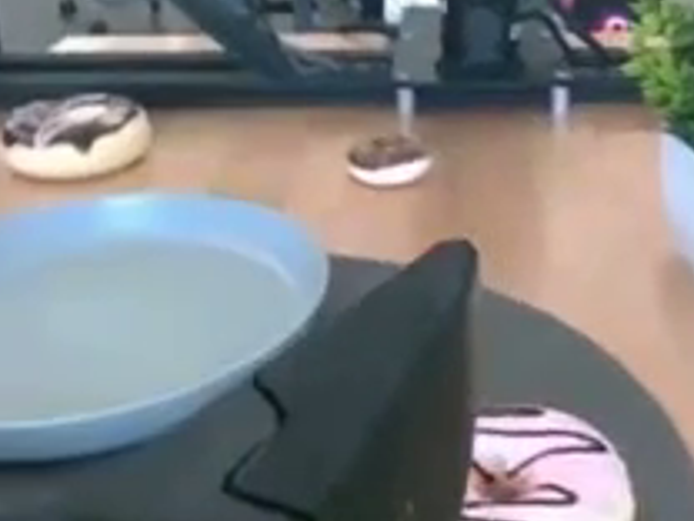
Prompt: In three-dimensional space, how far apart are pixel (x=485, y=101) and pixel (x=532, y=365)?
Response: Straight-line distance, pixel (x=485, y=101) to pixel (x=532, y=365): 33.7 centimeters.

Prompt: Depth check: which is nearer the camera, pixel (x=485, y=101) or pixel (x=605, y=469)?
Response: For pixel (x=485, y=101) versus pixel (x=605, y=469), closer to the camera is pixel (x=605, y=469).

Prompt: I'd like the distance from the camera to pixel (x=11, y=228).
Response: In this image, the depth of pixel (x=11, y=228) is roughly 54.0 centimeters.

Prompt: Does the camera see pixel (x=305, y=322) at a greater distance than pixel (x=35, y=445)?
Response: yes

Prompt: Next, the distance between pixel (x=11, y=228) and pixel (x=605, y=469).
Response: Measured point to point, pixel (x=11, y=228) and pixel (x=605, y=469) are 31.7 centimeters apart.

